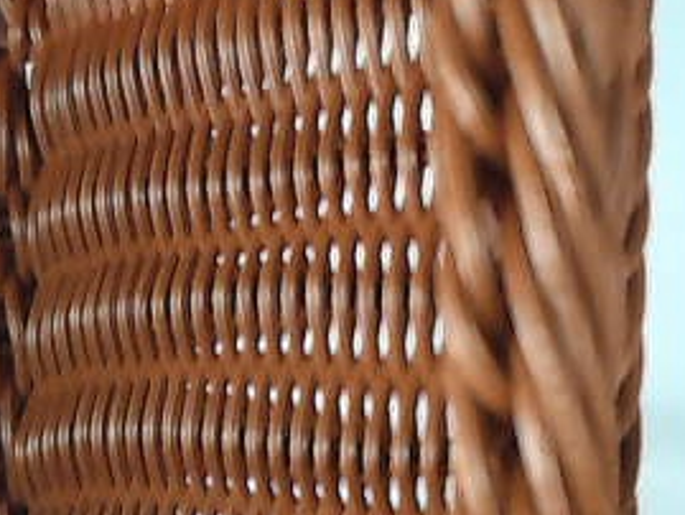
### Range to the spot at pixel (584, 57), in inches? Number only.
3.9

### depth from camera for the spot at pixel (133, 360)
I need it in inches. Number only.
9.6

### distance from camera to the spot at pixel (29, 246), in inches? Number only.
10.8

